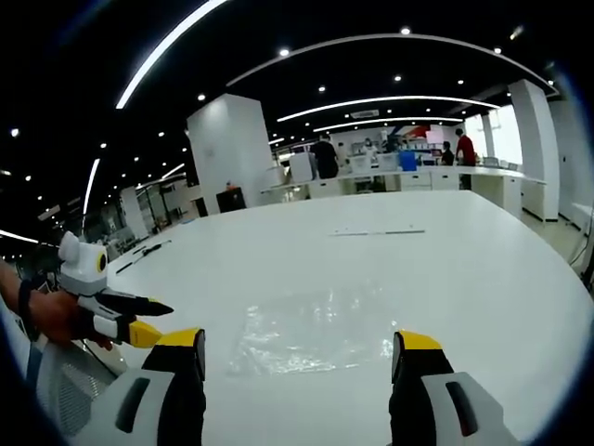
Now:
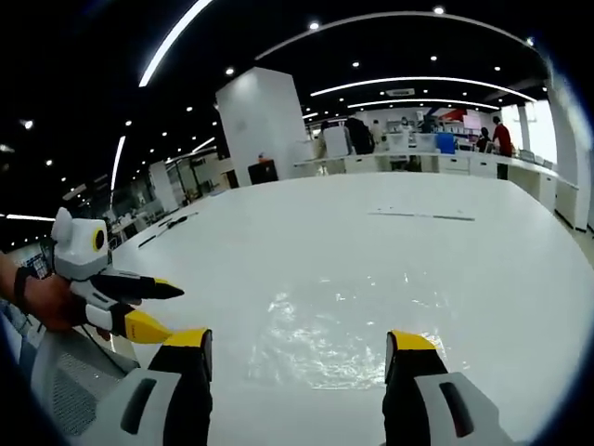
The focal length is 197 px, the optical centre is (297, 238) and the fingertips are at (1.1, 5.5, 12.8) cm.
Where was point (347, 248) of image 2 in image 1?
[311, 267]
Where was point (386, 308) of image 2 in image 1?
[346, 315]
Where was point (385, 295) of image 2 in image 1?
[346, 306]
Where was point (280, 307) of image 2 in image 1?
[252, 316]
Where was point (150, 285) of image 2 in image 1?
[145, 304]
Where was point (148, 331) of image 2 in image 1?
[149, 336]
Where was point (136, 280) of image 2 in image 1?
[133, 299]
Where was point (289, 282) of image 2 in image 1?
[260, 297]
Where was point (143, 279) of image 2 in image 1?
[138, 298]
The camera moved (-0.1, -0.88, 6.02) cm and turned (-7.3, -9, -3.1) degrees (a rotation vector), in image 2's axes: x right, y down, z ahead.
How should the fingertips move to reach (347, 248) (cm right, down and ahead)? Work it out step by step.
Same point in image 1: (311, 267)
Lens distortion: small
With the camera's turn undone = (311, 267) rotated by (7.3, 9, 3.1) degrees = (341, 244)
Shift in x = 341 - 347 = -6 px, too small to triangulate
Depth ≈ 37.6 cm
Right of the camera ≈ 9.9 cm
Down from the camera ≈ 2.0 cm
From the fingertips = (right, down, depth) - fingertips = (9.9, 2.0, 37.6) - (1.1, 5.5, 12.8) = (8.8, -3.5, 24.8) cm
Would closing now pinch that exact spot? no
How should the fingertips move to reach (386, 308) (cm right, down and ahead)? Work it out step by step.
Same point in image 1: (346, 315)
Lens distortion: too large to triangulate
Depth ≈ 22.2 cm
Right of the camera ≈ 11.4 cm
Down from the camera ≈ 9.1 cm
From the fingertips = (right, down, depth) - fingertips = (11.4, 9.1, 22.2) - (1.1, 5.5, 12.8) = (10.3, 3.6, 9.4) cm
Would closing now pinch that exact spot? no
